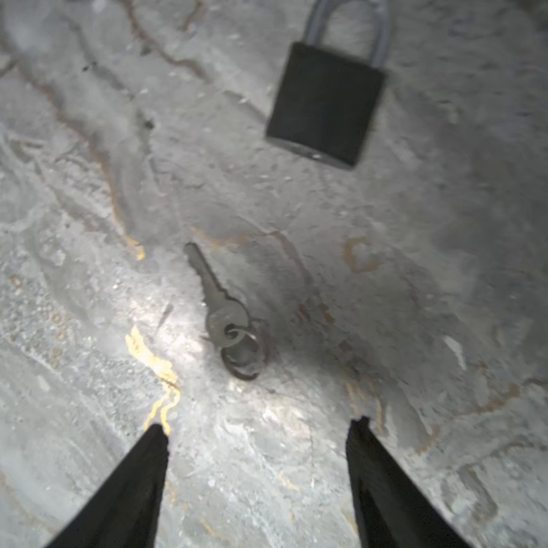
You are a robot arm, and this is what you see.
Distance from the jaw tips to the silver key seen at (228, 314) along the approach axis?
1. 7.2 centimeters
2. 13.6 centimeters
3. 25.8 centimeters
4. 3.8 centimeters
4
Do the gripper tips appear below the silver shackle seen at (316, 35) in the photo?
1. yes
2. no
1
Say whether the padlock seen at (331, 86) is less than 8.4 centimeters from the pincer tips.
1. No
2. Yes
1
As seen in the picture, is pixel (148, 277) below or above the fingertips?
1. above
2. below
1
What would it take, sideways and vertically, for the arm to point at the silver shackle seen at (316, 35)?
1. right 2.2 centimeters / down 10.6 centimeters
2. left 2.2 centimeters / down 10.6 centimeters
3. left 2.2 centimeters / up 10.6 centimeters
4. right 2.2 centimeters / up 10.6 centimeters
4
